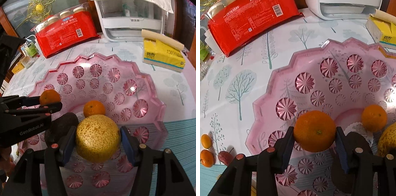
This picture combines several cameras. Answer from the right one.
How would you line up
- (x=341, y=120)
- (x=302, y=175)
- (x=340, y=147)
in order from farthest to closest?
(x=341, y=120)
(x=302, y=175)
(x=340, y=147)

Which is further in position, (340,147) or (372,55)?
(372,55)

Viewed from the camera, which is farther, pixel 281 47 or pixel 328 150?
pixel 281 47

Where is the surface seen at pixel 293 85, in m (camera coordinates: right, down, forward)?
(-0.005, -0.016, 0.140)

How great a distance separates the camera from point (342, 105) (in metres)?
0.159

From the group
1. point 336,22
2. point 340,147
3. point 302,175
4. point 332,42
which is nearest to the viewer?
point 340,147

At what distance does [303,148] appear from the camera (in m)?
0.100

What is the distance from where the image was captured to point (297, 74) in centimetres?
14.0

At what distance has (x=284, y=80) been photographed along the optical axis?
0.133m

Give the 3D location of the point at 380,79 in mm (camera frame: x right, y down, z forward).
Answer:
(132, -32, 136)

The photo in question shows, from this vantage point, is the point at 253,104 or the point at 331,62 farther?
the point at 331,62

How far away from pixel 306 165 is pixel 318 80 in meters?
0.119

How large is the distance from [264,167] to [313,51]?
141 millimetres

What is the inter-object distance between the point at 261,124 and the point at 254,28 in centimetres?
29.5

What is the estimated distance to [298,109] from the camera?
144mm

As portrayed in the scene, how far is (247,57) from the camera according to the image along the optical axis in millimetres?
267

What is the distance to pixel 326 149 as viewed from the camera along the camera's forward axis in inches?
3.86

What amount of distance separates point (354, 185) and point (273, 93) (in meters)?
0.121

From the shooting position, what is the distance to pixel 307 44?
237 mm

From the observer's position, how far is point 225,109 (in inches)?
8.51

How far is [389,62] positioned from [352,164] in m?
0.161

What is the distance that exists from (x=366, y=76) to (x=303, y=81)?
10.2 centimetres

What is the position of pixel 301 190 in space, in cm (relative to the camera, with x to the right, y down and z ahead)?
(0.0, 11.1, 9.5)
